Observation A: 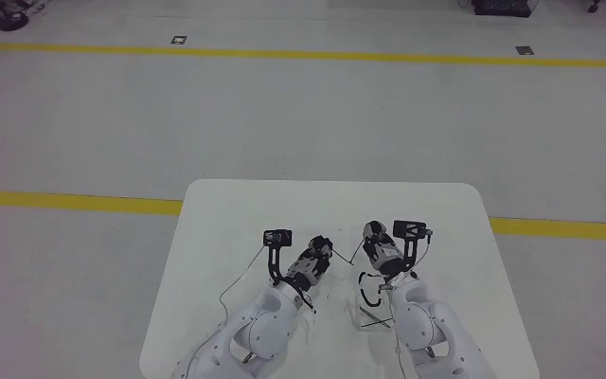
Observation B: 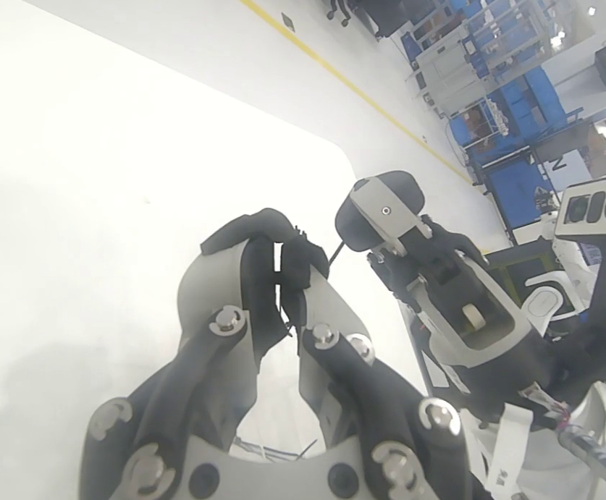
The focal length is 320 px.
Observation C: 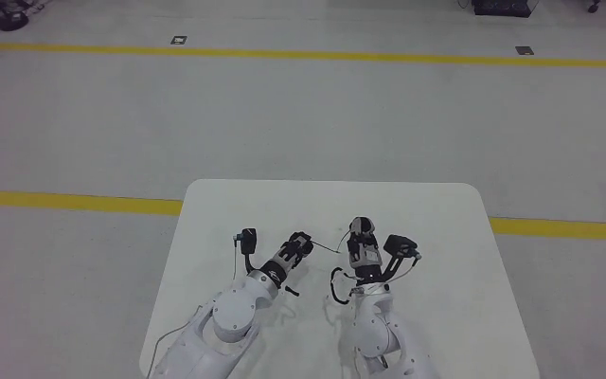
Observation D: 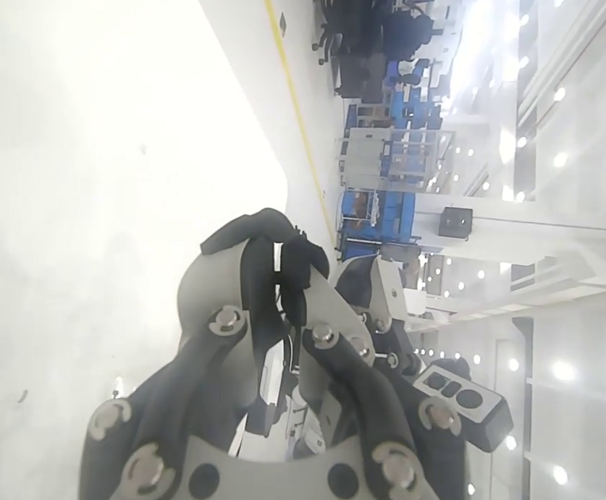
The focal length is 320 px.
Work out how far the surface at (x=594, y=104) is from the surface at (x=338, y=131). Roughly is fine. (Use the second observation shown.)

5.6 metres

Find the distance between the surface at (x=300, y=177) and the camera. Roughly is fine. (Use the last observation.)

3.4 metres

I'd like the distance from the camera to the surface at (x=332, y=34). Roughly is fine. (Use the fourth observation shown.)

3.3 metres

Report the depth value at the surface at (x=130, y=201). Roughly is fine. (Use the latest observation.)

0.3 metres

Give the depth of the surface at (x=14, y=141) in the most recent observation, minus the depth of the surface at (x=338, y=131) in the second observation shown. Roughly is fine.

-2.2 metres

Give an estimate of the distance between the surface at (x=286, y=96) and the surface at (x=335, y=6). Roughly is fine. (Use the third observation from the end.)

1.8 metres

